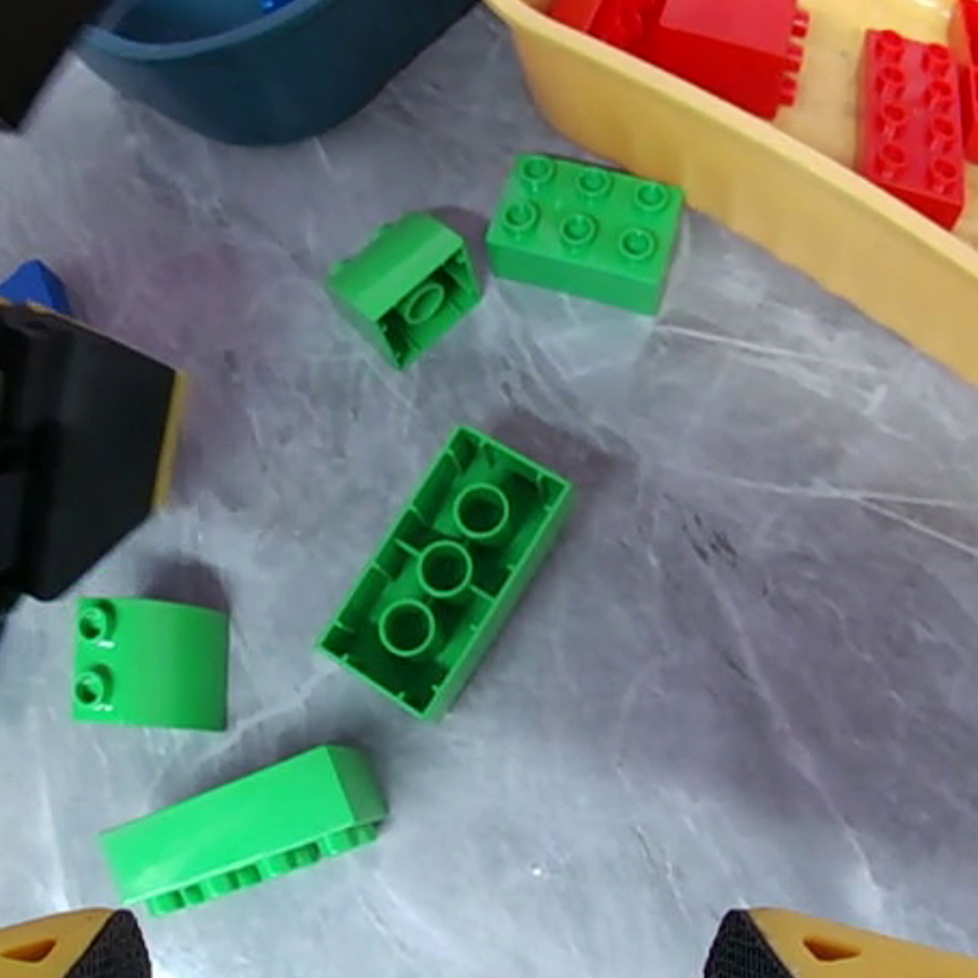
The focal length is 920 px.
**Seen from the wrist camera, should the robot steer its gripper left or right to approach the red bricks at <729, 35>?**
right

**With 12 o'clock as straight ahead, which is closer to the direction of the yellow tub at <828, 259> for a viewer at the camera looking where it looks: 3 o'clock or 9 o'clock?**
3 o'clock

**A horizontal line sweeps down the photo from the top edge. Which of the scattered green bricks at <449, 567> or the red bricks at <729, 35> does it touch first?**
the red bricks

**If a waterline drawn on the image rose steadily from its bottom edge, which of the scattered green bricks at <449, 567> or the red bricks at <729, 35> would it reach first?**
the scattered green bricks

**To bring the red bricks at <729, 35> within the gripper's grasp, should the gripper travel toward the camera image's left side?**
no

